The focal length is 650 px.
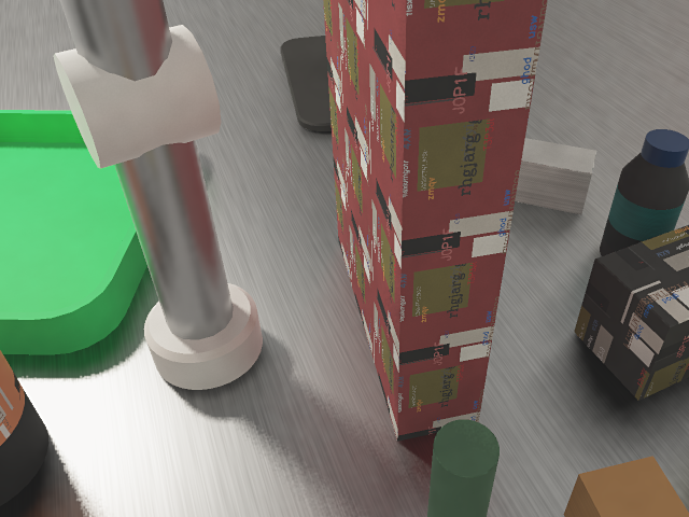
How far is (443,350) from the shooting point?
344 mm

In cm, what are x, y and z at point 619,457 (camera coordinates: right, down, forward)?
(16.4, 11.8, 37.8)

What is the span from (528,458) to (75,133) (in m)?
0.522

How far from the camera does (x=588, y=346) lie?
0.440 metres

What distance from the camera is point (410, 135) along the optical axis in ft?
0.829

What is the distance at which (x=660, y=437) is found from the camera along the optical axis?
0.386 m

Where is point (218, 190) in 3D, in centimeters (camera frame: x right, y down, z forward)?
(-11.4, -6.2, 59.9)

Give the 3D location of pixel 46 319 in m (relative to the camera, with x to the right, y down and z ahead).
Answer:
(-0.194, 0.040, 0.437)

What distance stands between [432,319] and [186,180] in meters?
0.147

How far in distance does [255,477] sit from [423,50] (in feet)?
0.866

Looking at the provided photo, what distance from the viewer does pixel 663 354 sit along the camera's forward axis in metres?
0.379

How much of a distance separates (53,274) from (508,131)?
0.394 metres

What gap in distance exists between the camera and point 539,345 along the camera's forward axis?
445 millimetres

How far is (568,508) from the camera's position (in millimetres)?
345

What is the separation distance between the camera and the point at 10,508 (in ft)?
1.233

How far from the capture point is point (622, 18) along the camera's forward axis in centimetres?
86.6
